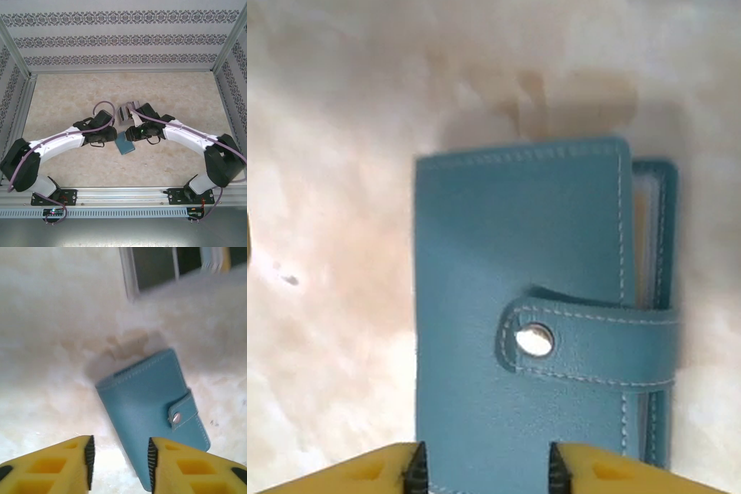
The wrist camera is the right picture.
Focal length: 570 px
Query: Give me the width of the strap at x=593, y=345, please. Use a full sentence.
Result: From the image, the width of the strap at x=593, y=345 is estimated at 20 millimeters.
Query: I'd like the distance from the camera to the strap at x=593, y=345. Use a full sentence.
Result: Along the camera's viewing axis, the strap at x=593, y=345 is 146 millimeters out.
Query: Report the longest visible dimension of the strap at x=593, y=345. Use a full sentence.
Result: From one end to the other, the strap at x=593, y=345 is roughly 48 millimeters.
Query: whats closer to the camera the bench at x=314, y=79 or the snapped-shut card holder at x=529, y=323
Use a full sentence.
Result: Depth-wise, of the bench at x=314, y=79 and the snapped-shut card holder at x=529, y=323, the nearer is the snapped-shut card holder.
